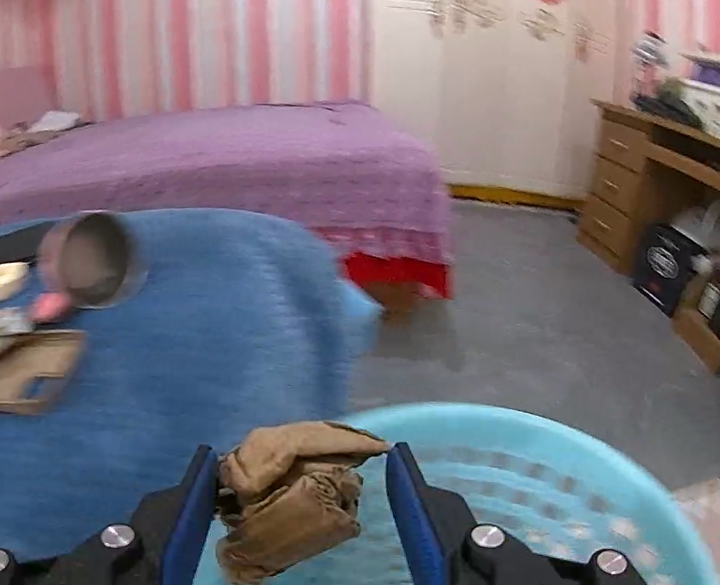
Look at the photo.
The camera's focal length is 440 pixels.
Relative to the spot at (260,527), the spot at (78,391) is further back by 13.0 centimeters.
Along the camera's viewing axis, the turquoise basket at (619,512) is 19.5 centimeters out.
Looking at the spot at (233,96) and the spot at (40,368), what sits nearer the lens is the spot at (40,368).
